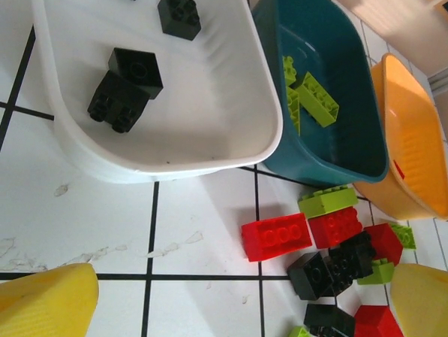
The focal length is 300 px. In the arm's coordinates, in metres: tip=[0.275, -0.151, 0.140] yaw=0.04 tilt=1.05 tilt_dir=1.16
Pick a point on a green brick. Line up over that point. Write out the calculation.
Green brick: pixel (324, 201)
Spot straight below the gripper: (116, 291)
Offset right in the picture ≈ 0.177 m
Offset up in the picture ≈ 0.087 m
Picture right, in the arm's axes = (cos(yaw), sin(yaw)) = (cos(0.04), sin(0.04)) = (0.999, 0.040)
Picture up, in the arm's axes = (-sin(yaw), cos(yaw)) = (-0.040, 0.999)
Move = offset right × picture right + offset up × picture up = 0.177 × (0.999, 0.040) + 0.087 × (-0.040, 0.999) = (0.173, 0.094) m
Target = tip + move = (0.275, -0.151) + (0.173, 0.094) = (0.448, -0.057) m
Length of the move = √(0.173² + 0.094²) = 0.197 m
Lined up before the move (within 0.02 m)? 0.197 ≥ 0.02, so no
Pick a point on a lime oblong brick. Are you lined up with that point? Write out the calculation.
Lime oblong brick: pixel (404, 232)
Spot straight below the gripper: (116, 291)
Offset right in the picture ≈ 0.380 m
Offset up in the picture ≈ 0.089 m
Picture right, in the arm's axes = (cos(yaw), sin(yaw)) = (cos(0.04), sin(0.04)) = (0.999, 0.040)
Picture up, in the arm's axes = (-sin(yaw), cos(yaw)) = (-0.040, 0.999)
Move = offset right × picture right + offset up × picture up = 0.380 × (0.999, 0.040) + 0.089 × (-0.040, 0.999) = (0.376, 0.104) m
Target = tip + move = (0.275, -0.151) + (0.376, 0.104) = (0.651, -0.047) m
Length of the move = √(0.376² + 0.104²) = 0.390 m
Lined up (within 0.02 m)? 0.390 ≥ 0.02, so no
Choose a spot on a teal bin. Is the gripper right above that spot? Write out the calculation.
Teal bin: pixel (302, 26)
Spot straight below the gripper: (116, 291)
Offset right in the picture ≈ 0.178 m
Offset up in the picture ≈ 0.336 m
Picture right, in the arm's axes = (cos(yaw), sin(yaw)) = (cos(0.04), sin(0.04)) = (0.999, 0.040)
Picture up, in the arm's axes = (-sin(yaw), cos(yaw)) = (-0.040, 0.999)
Move = offset right × picture right + offset up × picture up = 0.178 × (0.999, 0.040) + 0.336 × (-0.040, 0.999) = (0.164, 0.343) m
Target = tip + move = (0.275, -0.151) + (0.164, 0.343) = (0.439, 0.192) m
Length of the move = √(0.164² + 0.343²) = 0.380 m
Lined up (within 0.02 m)? 0.380 ≥ 0.02, so no
